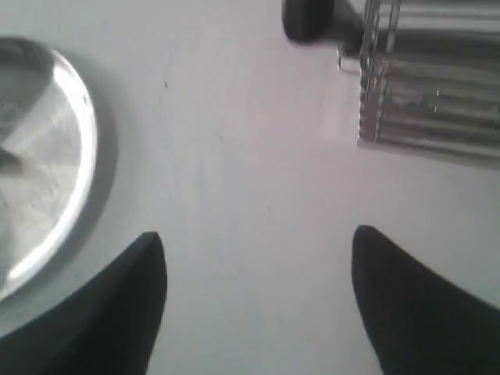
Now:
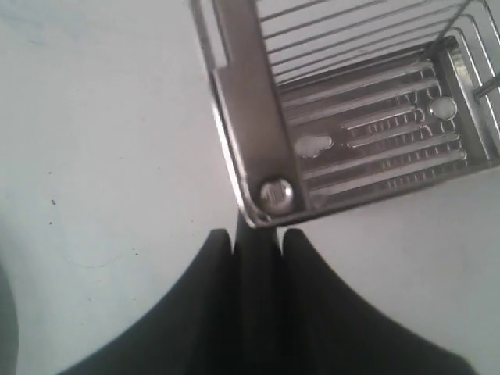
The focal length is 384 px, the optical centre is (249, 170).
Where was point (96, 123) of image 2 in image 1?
[215, 54]
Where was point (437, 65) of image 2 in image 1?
out of view
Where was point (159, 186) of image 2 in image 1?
[253, 105]
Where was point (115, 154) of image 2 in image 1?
[224, 77]
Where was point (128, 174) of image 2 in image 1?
[231, 93]
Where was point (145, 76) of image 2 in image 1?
[260, 27]
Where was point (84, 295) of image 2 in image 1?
[178, 172]
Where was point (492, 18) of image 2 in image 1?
out of view
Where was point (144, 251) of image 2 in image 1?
[230, 149]
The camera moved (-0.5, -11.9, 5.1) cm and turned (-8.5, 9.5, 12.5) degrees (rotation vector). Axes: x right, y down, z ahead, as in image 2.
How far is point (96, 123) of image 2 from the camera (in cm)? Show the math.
Match in image 1: (215, 54)
Lens distortion: small
With the camera's turn undone = (215, 54) rotated by (8.5, -9.5, -12.5) degrees = (112, 2)
Disparity in y = 2 - 123 = -121 px
Pixels from centre = 2 - 170 = -168 px
Depth = (focal length * move down - pixels from centre * move ahead) / disparity = (384 * (-11.9) - (-168) * 5.1) / (-121) = (-4569.6 - (-856.8)) / (-121) = -3712.8 / (-121) = 30.7 cm
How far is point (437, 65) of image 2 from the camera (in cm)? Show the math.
Match in image 1: out of view, so can't triangulate
Estimated depth ~ 29.6 cm
